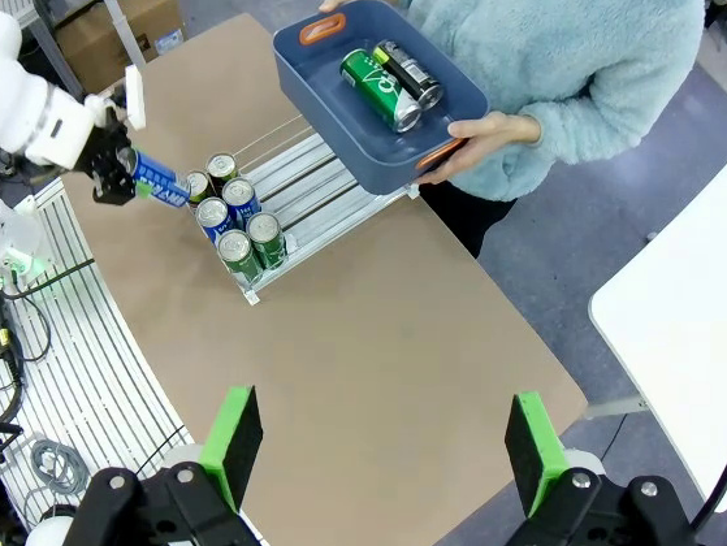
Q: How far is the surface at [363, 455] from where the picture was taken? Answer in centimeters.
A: about 73.3 centimeters
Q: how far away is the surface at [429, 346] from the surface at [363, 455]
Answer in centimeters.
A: about 21.8 centimeters
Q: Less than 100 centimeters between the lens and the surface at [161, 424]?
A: yes
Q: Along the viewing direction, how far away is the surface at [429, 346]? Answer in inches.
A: about 31.3 inches
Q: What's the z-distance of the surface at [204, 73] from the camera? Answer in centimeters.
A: about 97.7 centimeters
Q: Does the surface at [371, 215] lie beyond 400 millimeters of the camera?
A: yes
